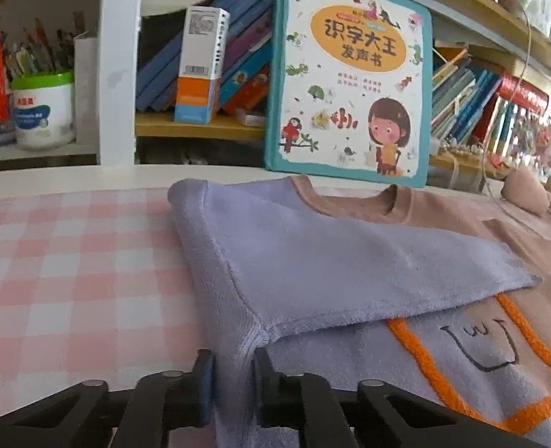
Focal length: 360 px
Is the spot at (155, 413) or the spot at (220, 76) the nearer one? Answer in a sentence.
The spot at (155, 413) sits closer.

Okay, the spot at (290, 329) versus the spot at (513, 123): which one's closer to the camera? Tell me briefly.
Going with the spot at (290, 329).

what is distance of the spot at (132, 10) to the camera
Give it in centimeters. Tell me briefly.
Roughly 30.4 centimeters from the viewpoint.

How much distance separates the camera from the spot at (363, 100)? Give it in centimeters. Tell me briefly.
Roughly 44.0 centimeters.

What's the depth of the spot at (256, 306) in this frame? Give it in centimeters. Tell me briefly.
17.5 centimeters, roughly.

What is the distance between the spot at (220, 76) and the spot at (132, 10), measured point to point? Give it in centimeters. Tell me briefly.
Close to 14.3 centimeters.

